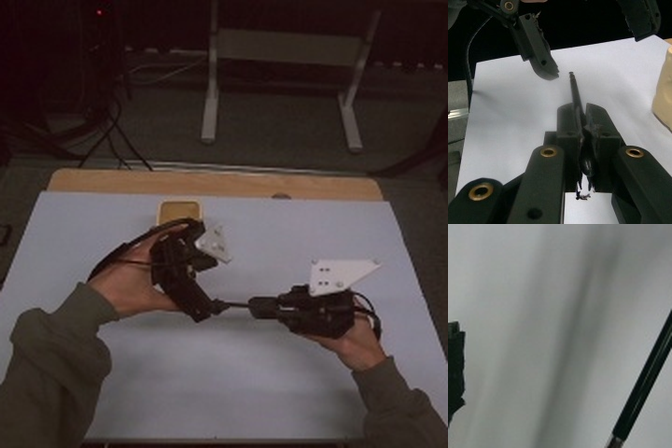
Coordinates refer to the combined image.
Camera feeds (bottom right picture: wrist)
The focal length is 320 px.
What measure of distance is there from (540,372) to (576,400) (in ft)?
0.125

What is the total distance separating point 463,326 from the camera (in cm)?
28.4

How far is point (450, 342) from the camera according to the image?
88mm

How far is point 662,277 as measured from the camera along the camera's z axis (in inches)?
10.97

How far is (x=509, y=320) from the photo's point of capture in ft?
0.923

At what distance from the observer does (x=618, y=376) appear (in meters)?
0.260

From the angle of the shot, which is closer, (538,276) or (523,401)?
(523,401)

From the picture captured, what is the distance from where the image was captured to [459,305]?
0.290 meters

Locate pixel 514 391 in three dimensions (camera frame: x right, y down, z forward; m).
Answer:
(-0.037, 0.046, 0.265)

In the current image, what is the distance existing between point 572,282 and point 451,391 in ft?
0.696

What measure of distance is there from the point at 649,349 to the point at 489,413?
0.141 m

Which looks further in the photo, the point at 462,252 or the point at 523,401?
the point at 462,252

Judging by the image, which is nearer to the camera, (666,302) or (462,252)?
(666,302)

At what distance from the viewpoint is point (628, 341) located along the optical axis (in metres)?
0.267

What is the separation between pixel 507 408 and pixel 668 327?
0.182 metres

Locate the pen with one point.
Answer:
(664, 354)

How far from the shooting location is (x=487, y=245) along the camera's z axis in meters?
0.303

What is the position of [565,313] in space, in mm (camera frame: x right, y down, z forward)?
(4, -20, 278)
